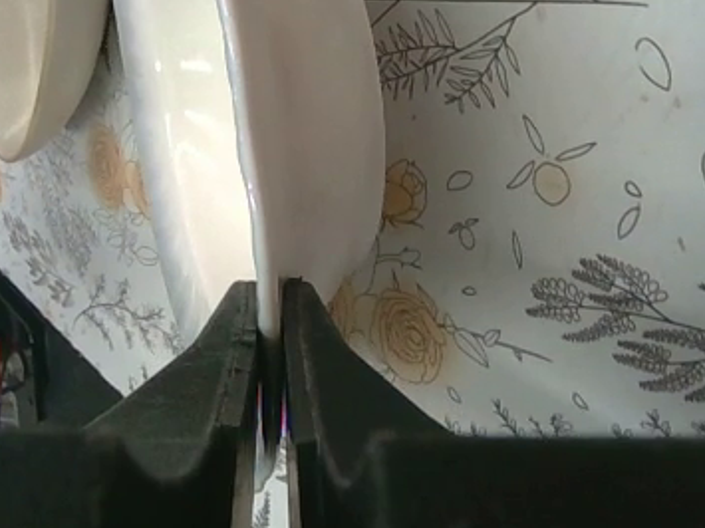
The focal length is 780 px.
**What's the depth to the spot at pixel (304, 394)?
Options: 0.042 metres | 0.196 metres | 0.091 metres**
0.091 metres

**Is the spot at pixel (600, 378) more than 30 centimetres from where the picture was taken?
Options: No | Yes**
No

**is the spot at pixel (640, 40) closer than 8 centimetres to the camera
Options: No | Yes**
No

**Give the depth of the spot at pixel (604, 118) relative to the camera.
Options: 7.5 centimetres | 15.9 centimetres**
15.9 centimetres

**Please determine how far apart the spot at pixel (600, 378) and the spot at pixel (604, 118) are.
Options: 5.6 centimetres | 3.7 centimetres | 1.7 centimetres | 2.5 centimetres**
5.6 centimetres

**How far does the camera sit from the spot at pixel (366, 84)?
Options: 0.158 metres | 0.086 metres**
0.158 metres

